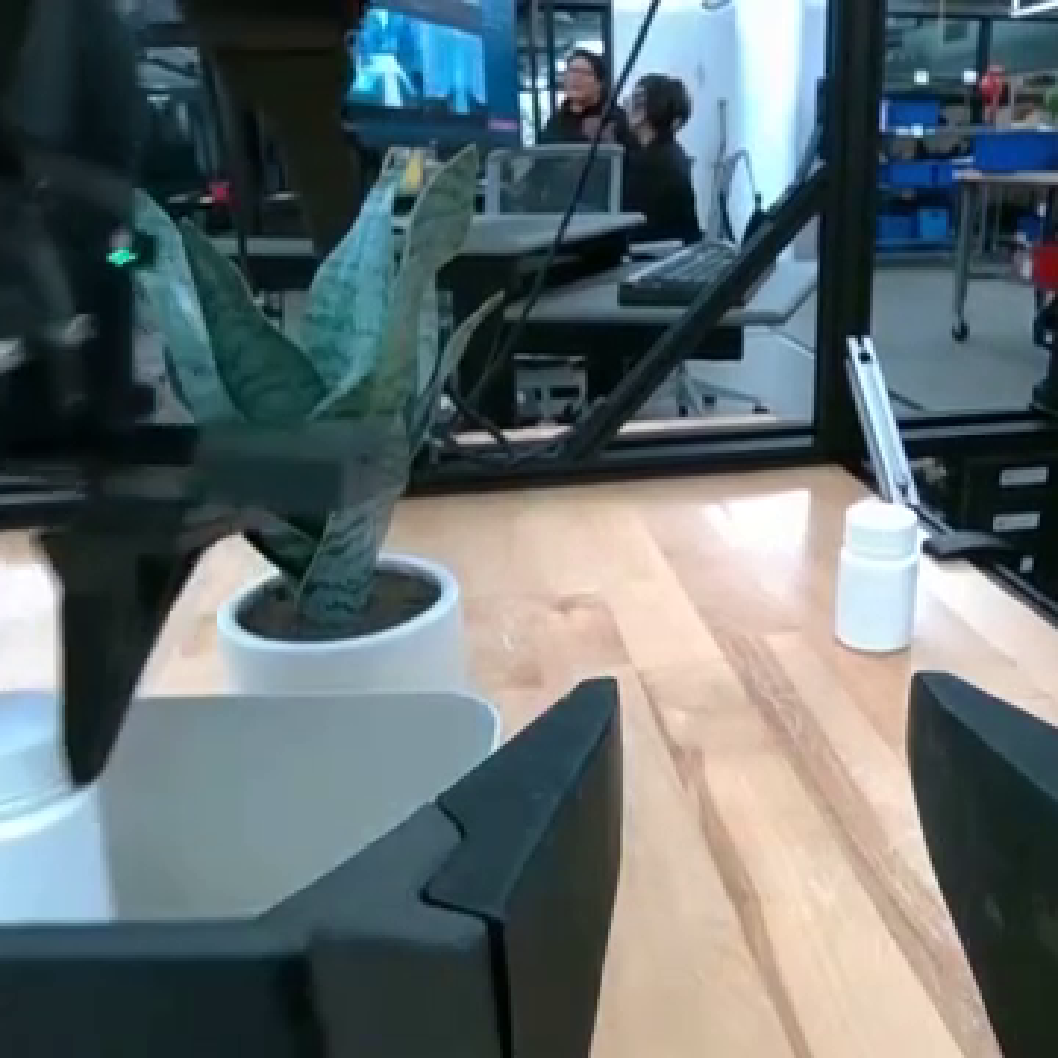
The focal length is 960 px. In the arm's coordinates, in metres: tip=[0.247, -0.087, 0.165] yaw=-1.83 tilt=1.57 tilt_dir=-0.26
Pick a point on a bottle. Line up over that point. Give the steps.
Bottle: at (10, 809)
Spot straight below the gripper: below the picture
Error right in the picture ≈ -0.181 m
Error up in the picture ≈ 0.109 m
Picture right, in the arm's axes = (cos(yaw), sin(yaw)) = (cos(-1.83), sin(-1.83)) = (-0.256, -0.967)
Picture up, in the arm's axes = (-sin(yaw), cos(yaw)) = (0.967, -0.256)
Move = error right * picture right + error up * picture up = -0.181 * (-0.256, -0.967) + 0.109 * (0.967, -0.256) = (0.152, 0.147) m
New position = tip + move = (0.247, -0.087) + (0.152, 0.147) = (0.399, 0.060) m
Distance to move = sqrt(0.152^2 + 0.147^2) = 0.211 m
Lined up before moving (within 0.02 m)? 0.211 >= 0.02, so no
